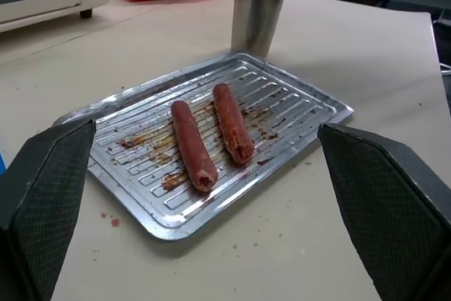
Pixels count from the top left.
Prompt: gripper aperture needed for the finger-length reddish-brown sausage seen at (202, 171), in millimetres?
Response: 17

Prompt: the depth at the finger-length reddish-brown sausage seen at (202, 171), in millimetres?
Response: 214

